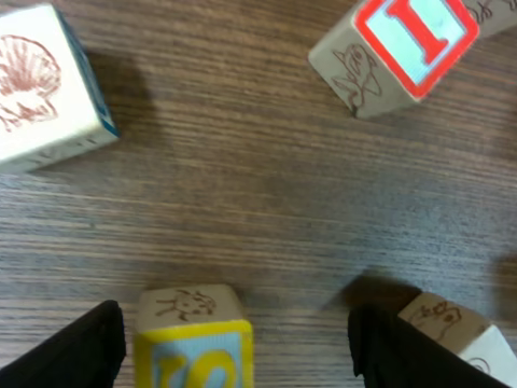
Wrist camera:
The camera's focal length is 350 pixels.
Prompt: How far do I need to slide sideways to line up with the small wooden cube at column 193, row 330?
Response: To be in line with the small wooden cube at column 193, row 330, the fingertips should slide 11 mm to the left.

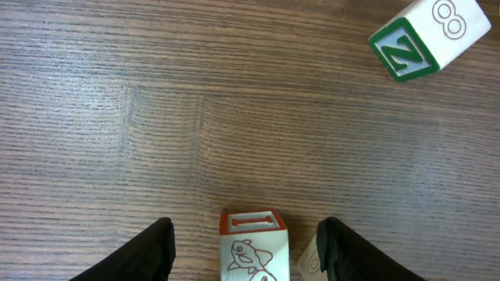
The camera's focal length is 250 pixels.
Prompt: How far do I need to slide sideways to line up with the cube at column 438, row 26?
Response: To be in line with the cube at column 438, row 26, the fingertips should slide 84 mm to the right.

